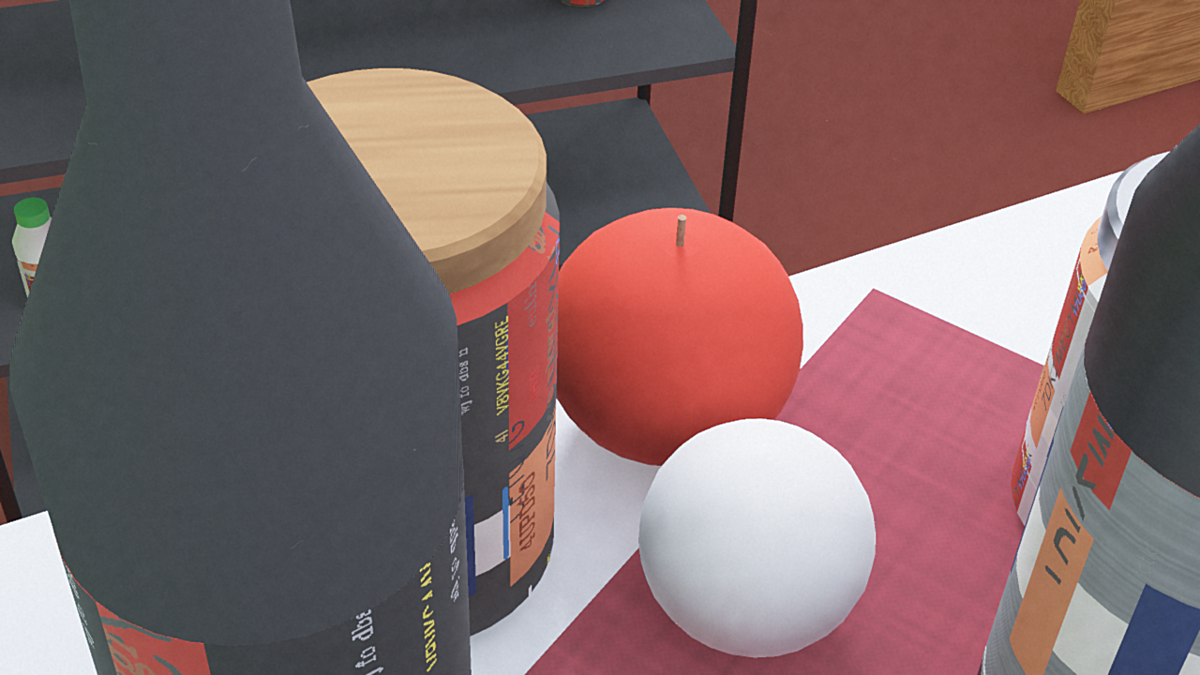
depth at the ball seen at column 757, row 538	417 mm
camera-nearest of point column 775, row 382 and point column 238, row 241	point column 238, row 241
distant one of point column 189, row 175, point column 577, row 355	point column 577, row 355
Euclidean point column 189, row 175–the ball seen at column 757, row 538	222 mm
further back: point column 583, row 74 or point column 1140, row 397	point column 583, row 74
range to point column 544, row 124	1843 mm
